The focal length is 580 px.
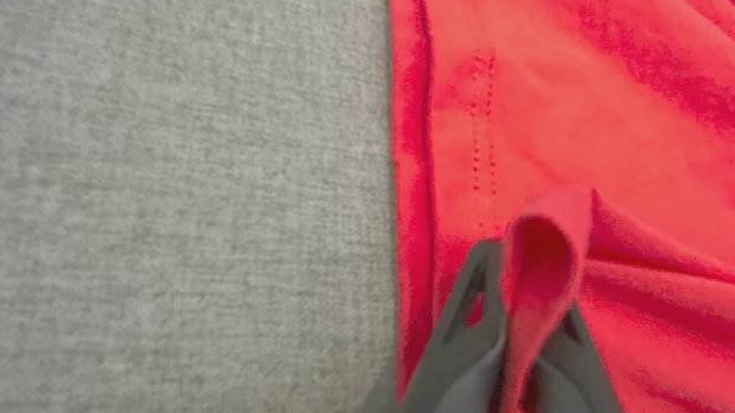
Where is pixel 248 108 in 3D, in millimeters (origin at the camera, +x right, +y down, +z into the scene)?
(-22, -18, 116)

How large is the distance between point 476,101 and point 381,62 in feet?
0.075

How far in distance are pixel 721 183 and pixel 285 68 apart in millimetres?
124

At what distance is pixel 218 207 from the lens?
4.19 inches

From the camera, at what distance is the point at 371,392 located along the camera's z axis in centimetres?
10.1

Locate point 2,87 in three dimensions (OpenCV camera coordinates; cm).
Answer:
(-5.8, -1.9, 10.5)

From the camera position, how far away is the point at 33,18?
11.2cm

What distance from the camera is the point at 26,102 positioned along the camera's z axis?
0.344ft

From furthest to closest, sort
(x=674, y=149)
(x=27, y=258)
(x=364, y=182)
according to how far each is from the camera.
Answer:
1. (x=674, y=149)
2. (x=364, y=182)
3. (x=27, y=258)

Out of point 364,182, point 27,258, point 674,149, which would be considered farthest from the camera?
point 674,149

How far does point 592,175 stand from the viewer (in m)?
0.136

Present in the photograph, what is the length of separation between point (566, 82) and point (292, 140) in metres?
0.076

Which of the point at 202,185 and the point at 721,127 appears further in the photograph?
the point at 721,127

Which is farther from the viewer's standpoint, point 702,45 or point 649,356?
point 702,45

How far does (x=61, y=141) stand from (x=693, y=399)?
134 mm

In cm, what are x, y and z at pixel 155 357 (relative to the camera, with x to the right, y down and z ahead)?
(-3.2, 2.3, 9.5)

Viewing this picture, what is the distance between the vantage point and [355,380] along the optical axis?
0.101 meters

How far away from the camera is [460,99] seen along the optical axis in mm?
129

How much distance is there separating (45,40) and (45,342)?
52 millimetres

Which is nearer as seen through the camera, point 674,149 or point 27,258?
point 27,258

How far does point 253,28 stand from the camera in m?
0.124

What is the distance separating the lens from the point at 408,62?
0.131m

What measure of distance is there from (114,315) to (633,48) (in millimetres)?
146
